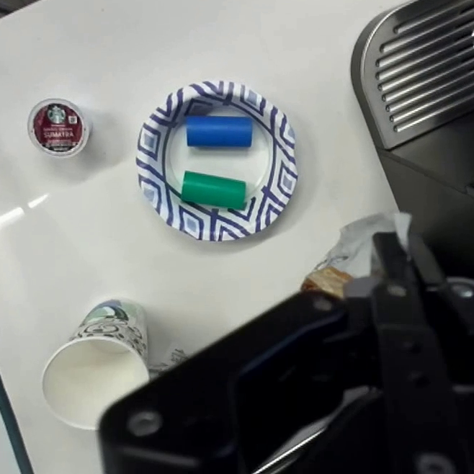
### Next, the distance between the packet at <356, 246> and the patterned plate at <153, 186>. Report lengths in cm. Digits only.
35.7

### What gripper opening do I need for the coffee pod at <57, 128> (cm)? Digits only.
5.0

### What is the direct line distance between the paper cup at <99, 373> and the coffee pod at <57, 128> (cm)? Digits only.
23.8

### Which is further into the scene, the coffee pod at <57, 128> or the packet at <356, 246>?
coffee pod

